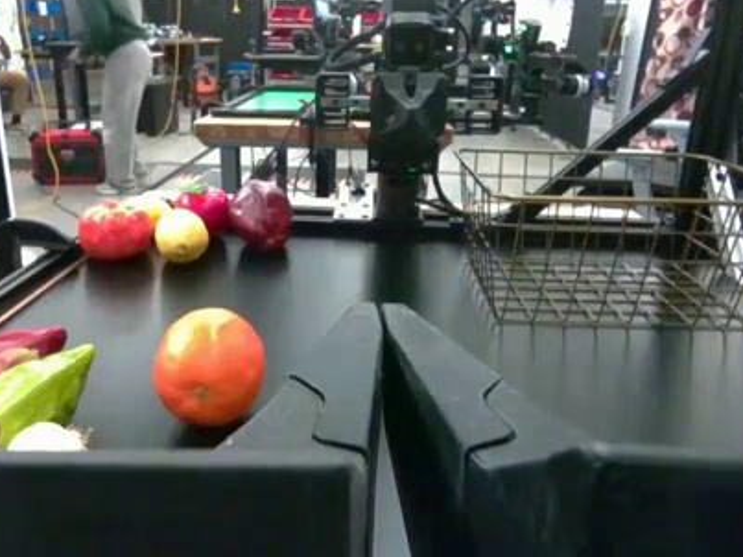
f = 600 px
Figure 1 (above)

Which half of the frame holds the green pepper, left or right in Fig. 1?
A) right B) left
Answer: B)
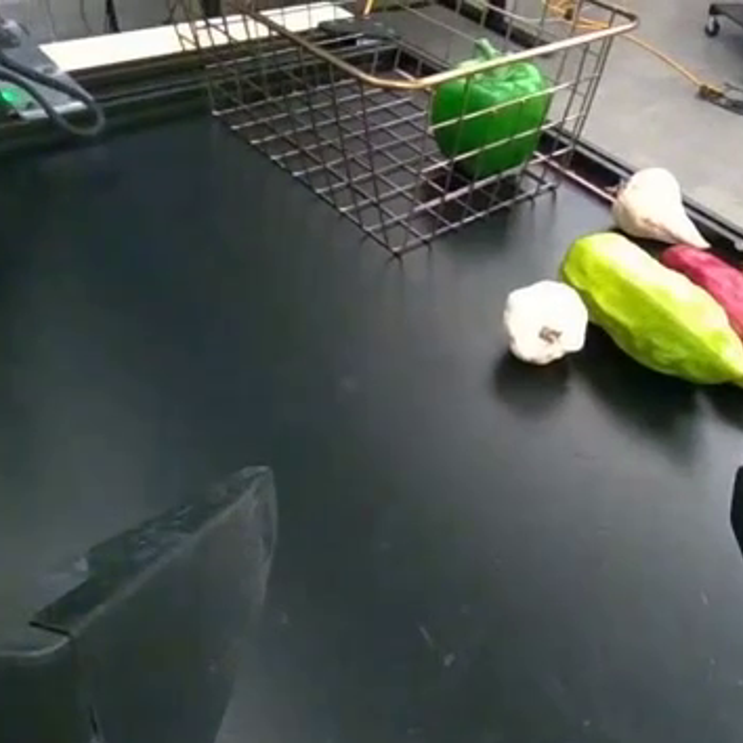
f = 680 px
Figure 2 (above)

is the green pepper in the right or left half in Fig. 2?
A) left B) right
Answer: B)
